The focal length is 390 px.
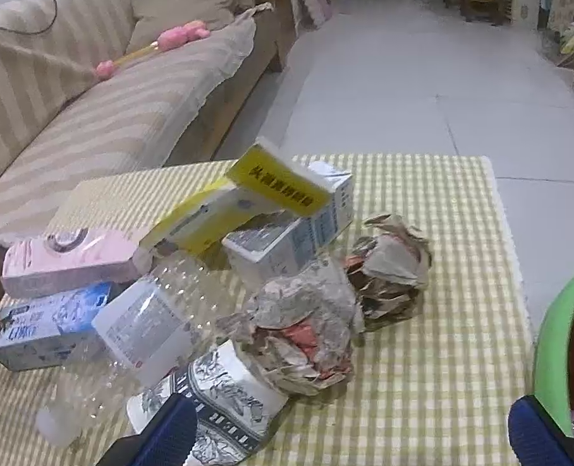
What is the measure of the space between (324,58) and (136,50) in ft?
3.518

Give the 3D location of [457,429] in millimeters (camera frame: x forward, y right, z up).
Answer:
(192, 99, -115)

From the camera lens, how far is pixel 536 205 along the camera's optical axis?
0.935m

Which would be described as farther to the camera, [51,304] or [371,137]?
[371,137]

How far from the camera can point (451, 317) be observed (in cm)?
25.0

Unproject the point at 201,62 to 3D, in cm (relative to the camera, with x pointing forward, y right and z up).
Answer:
(108.5, -27.4, 52.2)

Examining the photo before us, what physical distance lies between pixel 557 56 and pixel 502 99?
0.877 meters

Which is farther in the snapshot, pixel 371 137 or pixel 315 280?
pixel 371 137

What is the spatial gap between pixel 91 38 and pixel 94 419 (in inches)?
59.21

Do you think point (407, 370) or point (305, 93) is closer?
point (407, 370)

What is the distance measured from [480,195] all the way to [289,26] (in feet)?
7.608

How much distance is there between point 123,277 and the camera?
0.961ft

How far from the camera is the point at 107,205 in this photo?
45.5 centimetres

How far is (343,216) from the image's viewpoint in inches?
12.85

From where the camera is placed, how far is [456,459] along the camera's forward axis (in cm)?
17.9

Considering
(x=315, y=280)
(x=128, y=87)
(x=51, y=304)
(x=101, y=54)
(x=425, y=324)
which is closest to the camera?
(x=315, y=280)

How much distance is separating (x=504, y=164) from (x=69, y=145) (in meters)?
1.248

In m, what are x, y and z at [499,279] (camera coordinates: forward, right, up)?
(0.262, 0.161, -0.032)

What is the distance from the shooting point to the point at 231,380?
0.650 ft

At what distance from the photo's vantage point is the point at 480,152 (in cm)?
115.3

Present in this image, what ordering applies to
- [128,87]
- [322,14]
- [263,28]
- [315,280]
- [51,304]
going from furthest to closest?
1. [322,14]
2. [263,28]
3. [128,87]
4. [51,304]
5. [315,280]

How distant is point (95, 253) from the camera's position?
0.965 ft

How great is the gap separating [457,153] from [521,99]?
62.6 cm
